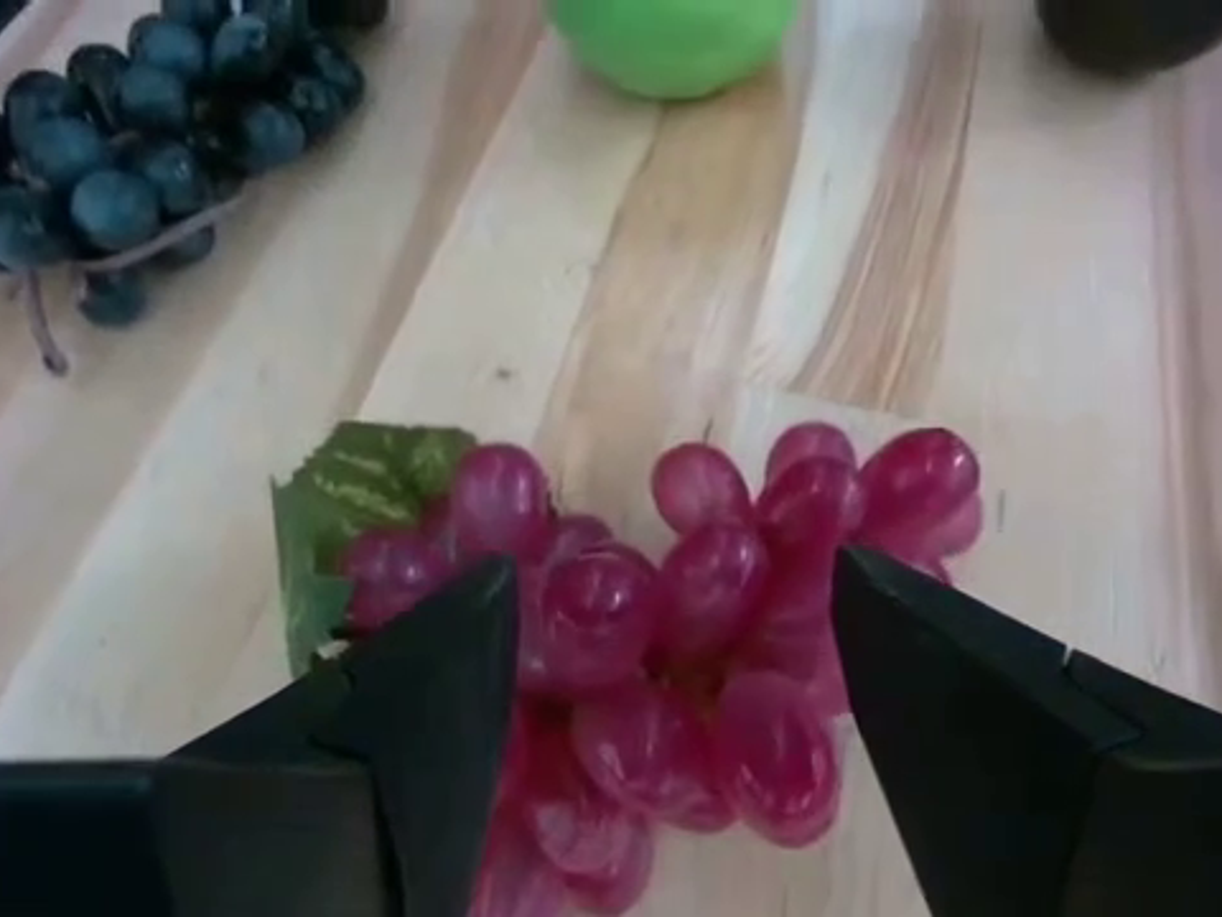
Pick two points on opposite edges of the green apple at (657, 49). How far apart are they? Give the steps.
Real size ~ 5.6 cm
Endpoints: (571, 49), (780, 49)
Size in the image = 780 - 571 = 209 px
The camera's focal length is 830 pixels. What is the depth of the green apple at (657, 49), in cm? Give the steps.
Depth = focal length * real size / size in the image = 830 * 5.6 / 209 = 22.2 cm
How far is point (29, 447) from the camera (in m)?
0.198
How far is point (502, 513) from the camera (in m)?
0.140
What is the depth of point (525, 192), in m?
0.227
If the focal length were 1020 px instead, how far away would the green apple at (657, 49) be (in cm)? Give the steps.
Depth = focal length * real size / size in the image = 1020 * 5.6 / 209 = 27.3 cm
